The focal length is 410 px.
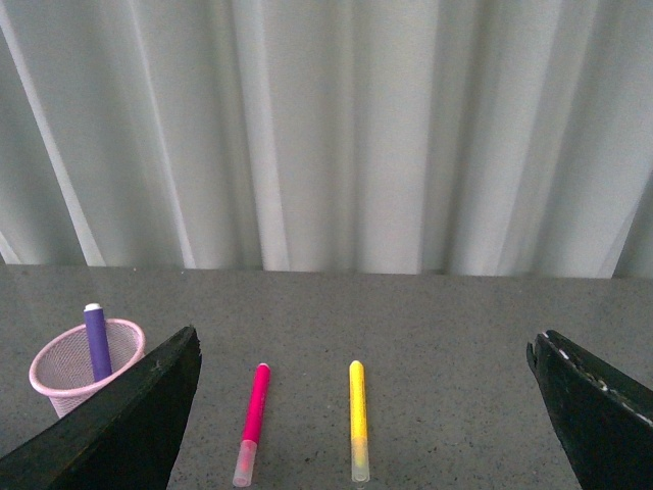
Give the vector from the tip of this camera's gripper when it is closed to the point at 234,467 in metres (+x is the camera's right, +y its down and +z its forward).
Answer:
(-0.091, 0.172, 0.262)

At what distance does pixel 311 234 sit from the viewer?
0.633m

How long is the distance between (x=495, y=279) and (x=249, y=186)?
401 millimetres

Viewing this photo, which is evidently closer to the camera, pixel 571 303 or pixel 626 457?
pixel 626 457

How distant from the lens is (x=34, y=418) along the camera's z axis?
0.414m

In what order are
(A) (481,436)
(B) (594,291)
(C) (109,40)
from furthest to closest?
(B) (594,291) > (C) (109,40) > (A) (481,436)

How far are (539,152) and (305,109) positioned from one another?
1.058ft

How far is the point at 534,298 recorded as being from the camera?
576mm

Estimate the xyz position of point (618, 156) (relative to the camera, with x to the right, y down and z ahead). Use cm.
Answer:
(39.2, -12.5, 54.0)

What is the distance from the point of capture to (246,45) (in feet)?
1.622

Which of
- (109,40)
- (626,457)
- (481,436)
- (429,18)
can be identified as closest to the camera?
(626,457)

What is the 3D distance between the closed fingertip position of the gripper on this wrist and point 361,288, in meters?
0.507

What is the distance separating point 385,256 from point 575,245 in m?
0.295

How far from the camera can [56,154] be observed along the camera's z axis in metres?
0.557

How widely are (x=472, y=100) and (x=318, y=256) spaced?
0.320m

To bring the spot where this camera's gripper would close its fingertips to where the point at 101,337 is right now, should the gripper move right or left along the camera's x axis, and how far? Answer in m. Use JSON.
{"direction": "left", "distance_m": 0.211}

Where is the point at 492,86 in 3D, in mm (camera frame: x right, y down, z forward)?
(213, -210, 518)

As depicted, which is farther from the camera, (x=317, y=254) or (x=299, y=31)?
(x=317, y=254)

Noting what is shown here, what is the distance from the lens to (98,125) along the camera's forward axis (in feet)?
1.872

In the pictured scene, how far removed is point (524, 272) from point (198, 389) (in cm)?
54.3

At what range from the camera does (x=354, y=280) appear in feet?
2.046

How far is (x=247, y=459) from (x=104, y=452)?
331 millimetres

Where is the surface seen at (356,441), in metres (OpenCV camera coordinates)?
(0.027, 0.176, 0.371)

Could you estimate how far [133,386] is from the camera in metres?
0.075

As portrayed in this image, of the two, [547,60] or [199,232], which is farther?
[199,232]

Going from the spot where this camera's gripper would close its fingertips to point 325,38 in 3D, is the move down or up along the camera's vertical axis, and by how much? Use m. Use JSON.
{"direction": "up", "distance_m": 0.283}

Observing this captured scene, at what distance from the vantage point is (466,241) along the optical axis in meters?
0.637
